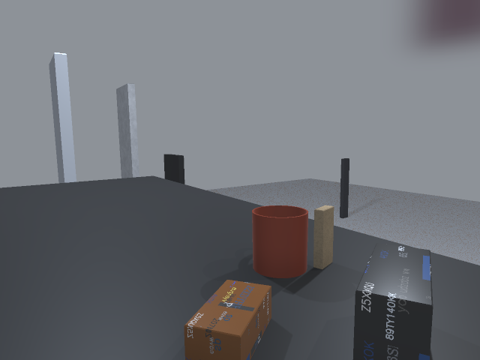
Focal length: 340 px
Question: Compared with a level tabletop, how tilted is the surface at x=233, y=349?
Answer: 90°

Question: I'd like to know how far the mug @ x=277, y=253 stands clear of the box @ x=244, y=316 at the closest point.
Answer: 0.090 meters

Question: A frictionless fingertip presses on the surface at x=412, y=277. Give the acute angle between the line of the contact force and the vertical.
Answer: 0°

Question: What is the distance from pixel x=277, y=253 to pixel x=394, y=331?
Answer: 0.199 meters

